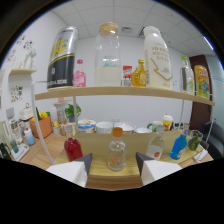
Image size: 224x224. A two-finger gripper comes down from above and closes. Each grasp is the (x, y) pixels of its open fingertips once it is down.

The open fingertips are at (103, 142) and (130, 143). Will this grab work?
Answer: Yes

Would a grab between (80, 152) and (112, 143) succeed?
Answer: No

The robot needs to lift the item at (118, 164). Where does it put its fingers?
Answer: [[105, 145], [129, 143]]

